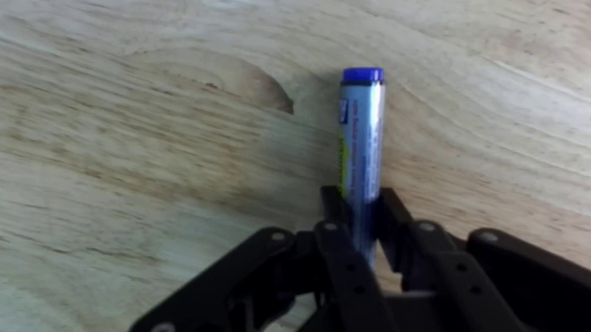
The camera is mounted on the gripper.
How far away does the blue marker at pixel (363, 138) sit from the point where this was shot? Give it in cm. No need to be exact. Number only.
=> 15
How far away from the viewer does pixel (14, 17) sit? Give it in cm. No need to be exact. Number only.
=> 16
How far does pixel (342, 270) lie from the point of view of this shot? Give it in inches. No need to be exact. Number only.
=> 4
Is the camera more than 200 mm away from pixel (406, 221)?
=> no
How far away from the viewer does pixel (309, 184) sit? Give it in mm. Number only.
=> 173
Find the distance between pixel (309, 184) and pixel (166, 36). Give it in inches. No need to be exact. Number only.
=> 4
